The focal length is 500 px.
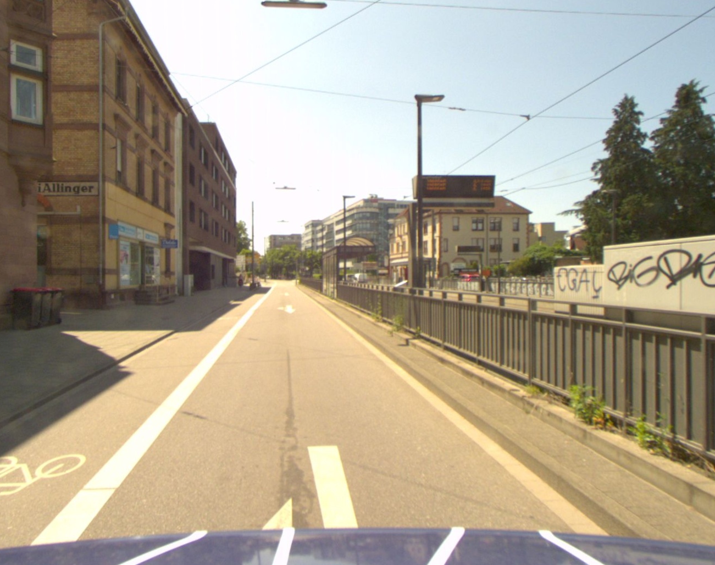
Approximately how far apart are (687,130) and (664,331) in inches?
1880

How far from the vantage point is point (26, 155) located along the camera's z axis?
39.4 ft

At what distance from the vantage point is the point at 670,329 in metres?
3.60

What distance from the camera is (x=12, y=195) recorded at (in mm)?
11993

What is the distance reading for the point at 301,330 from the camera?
14.1 m

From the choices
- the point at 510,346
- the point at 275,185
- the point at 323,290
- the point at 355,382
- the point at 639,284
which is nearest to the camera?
the point at 639,284

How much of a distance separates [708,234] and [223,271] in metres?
45.6

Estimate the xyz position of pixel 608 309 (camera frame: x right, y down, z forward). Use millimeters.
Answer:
(1896, 206, 4218)

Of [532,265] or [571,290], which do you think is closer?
[571,290]

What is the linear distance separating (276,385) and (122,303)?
648 inches

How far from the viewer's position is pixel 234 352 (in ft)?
34.4

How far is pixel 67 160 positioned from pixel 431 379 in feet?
59.8

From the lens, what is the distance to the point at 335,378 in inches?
308

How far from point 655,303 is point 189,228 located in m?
35.5

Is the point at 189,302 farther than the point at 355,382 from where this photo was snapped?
Yes

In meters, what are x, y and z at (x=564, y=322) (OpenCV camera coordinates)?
(1.76, 0.35, 4.72)

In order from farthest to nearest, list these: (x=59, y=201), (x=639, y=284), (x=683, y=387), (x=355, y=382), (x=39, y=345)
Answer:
(x=59, y=201) > (x=39, y=345) > (x=355, y=382) > (x=639, y=284) > (x=683, y=387)

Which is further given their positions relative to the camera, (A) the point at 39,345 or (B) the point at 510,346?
(A) the point at 39,345

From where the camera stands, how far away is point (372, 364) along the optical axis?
901 centimetres

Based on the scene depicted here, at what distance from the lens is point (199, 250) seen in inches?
1888

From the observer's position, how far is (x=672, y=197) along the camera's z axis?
43.6 m

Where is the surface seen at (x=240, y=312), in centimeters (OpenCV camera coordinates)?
(-515, 128, 2096)

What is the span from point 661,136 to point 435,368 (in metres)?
45.4
